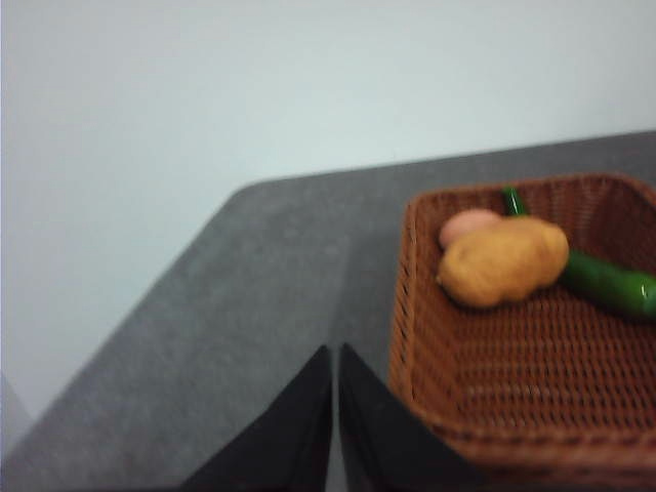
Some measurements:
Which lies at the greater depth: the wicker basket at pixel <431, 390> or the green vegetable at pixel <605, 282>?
The green vegetable is the more distant one.
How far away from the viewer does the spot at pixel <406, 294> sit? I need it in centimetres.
That's 30.3 cm.
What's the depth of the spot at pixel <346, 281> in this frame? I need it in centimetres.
44.4 cm or so.
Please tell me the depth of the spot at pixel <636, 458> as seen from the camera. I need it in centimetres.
Its depth is about 18.2 cm.
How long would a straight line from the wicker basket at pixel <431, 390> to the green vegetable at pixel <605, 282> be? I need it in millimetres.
Close to 153 mm.
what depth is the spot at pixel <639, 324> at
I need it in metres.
It's roughly 0.310 m from the lens.
